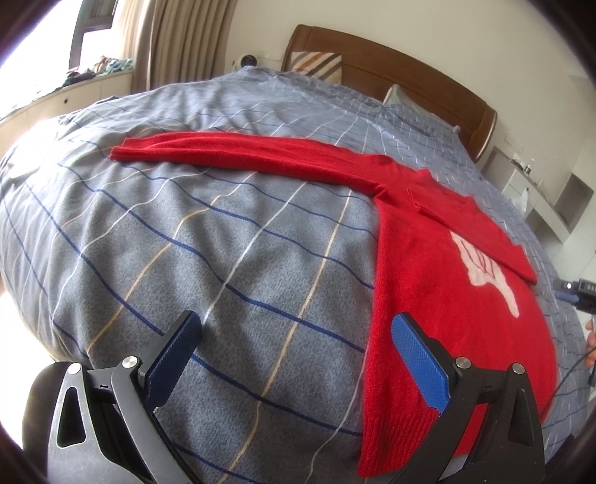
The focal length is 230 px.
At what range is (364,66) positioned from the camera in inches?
50.54

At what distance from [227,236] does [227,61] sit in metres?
2.437

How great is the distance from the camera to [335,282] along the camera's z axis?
14.9 centimetres

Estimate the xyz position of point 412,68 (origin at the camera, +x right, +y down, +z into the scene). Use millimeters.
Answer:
(890, -1362, 1173)

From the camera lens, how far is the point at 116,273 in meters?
0.110

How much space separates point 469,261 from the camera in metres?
0.215

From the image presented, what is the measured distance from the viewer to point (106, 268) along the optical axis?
10.7 centimetres

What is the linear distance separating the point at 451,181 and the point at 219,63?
2.329 m

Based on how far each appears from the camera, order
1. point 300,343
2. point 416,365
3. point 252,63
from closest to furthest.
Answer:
point 416,365
point 300,343
point 252,63

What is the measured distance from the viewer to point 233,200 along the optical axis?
0.184 meters

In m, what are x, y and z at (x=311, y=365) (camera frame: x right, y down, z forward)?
(0.009, 0.065, 0.115)

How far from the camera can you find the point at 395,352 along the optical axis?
125 millimetres

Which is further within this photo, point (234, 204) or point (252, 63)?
point (252, 63)

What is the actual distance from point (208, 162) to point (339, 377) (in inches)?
8.84

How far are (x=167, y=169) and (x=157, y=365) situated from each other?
192mm

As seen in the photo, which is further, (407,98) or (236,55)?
(236,55)

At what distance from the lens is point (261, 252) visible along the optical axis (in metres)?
0.151

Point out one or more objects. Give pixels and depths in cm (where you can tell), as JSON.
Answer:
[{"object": "wooden headboard", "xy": [410, 82], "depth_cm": 124.2}, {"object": "grey-blue checked cover", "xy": [186, 261], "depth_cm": 12.7}, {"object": "window ledge", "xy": [102, 83]}, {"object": "red knit sweater", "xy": [440, 283], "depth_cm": 17.0}]
